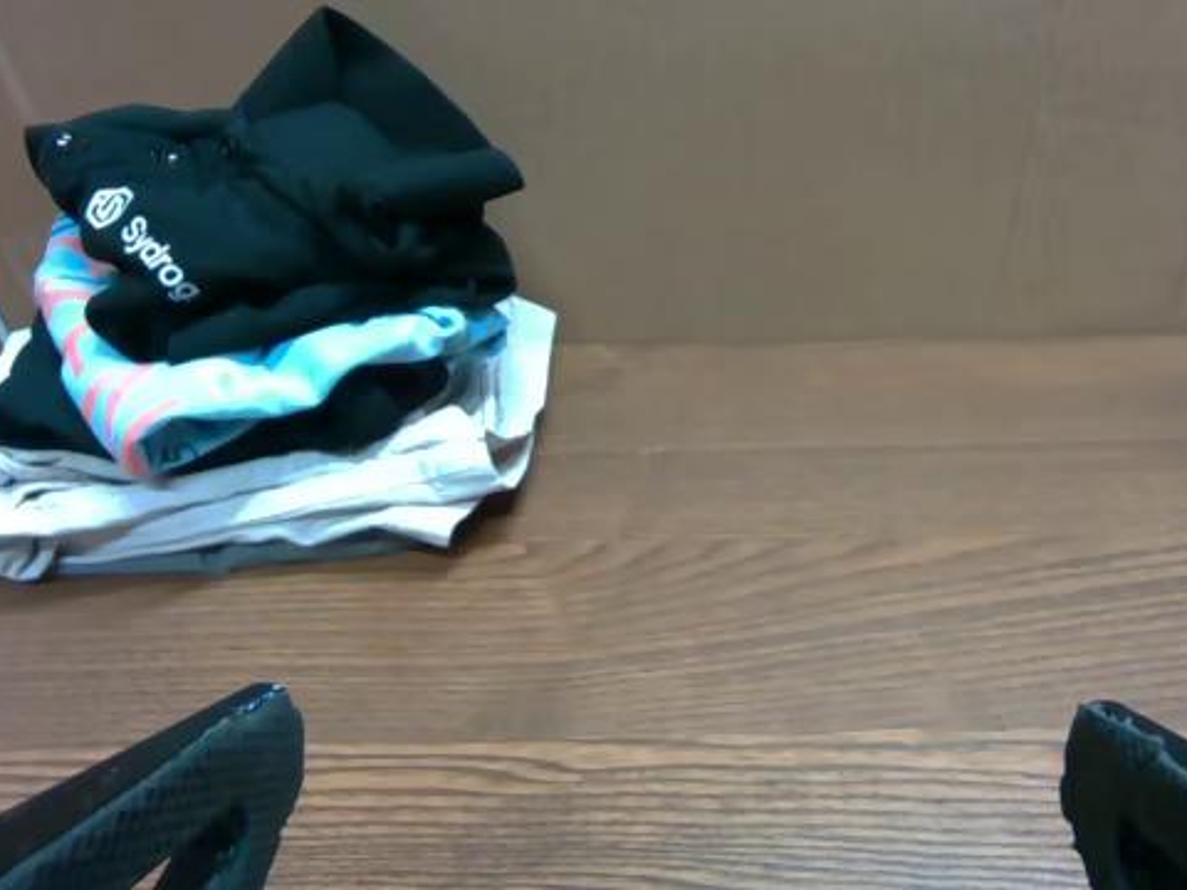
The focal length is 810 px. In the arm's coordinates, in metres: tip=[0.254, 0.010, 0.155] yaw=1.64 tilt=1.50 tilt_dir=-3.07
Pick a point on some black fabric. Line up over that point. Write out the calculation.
Black fabric: pixel (28, 419)
Going straight down, the gripper lands: below the image
Offset right in the image: about -0.280 m
Offset up in the image: about 0.233 m
Image right, in the arm's axes = (cos(yaw), sin(yaw)) = (cos(1.64), sin(1.64)) = (-0.069, 0.998)
Image up, in the arm's axes = (-sin(yaw), cos(yaw)) = (-0.998, -0.069)
Move = offset right * image right + offset up * image up = -0.280 * (-0.069, 0.998) + 0.233 * (-0.998, -0.069) = (-0.213, -0.296) m
Goal = tip + move = (0.254, 0.010) + (-0.213, -0.296) = (0.041, -0.286) m
Distance to move = sqrt((-0.213)^2 + (-0.296)^2) = 0.365 m
Lined up already (within 0.02 m)? 0.365 >= 0.02, so no
